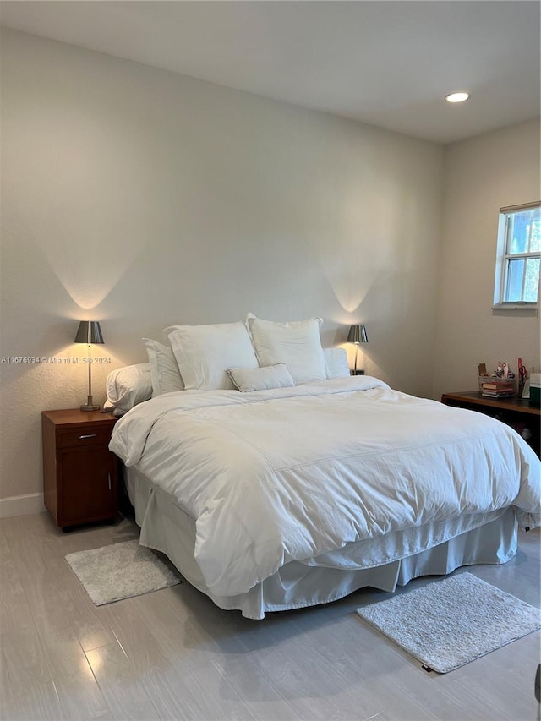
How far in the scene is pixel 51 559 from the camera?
2.69m

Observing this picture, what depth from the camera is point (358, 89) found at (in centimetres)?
373

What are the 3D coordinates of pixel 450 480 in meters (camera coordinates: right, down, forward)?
(0.81, 0.54, 2.43)

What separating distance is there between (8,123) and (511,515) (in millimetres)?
3472

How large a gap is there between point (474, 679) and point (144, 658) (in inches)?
45.7

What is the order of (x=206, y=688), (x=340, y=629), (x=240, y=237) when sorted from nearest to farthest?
(x=206, y=688) < (x=340, y=629) < (x=240, y=237)

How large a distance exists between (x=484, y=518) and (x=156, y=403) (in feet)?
5.80

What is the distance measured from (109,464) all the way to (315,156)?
2768 millimetres

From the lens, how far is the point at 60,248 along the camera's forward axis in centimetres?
327

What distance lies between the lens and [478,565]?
2.76m

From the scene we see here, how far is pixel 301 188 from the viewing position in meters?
4.19

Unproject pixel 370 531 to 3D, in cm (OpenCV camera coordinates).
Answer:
(40, 68, 217)

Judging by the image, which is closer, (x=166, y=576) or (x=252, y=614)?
(x=252, y=614)

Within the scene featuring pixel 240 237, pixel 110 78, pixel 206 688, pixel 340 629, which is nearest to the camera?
pixel 206 688

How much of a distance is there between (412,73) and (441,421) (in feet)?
7.37

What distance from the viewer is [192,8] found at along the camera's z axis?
275cm

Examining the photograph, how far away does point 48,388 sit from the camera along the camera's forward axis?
330 centimetres

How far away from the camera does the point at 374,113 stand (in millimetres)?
4195

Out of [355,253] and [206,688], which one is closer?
[206,688]

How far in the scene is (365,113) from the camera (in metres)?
4.20

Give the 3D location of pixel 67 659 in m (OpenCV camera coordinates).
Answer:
(-0.73, 1.07, 1.94)

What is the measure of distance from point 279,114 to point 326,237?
983 mm

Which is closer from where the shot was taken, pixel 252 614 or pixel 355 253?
pixel 252 614
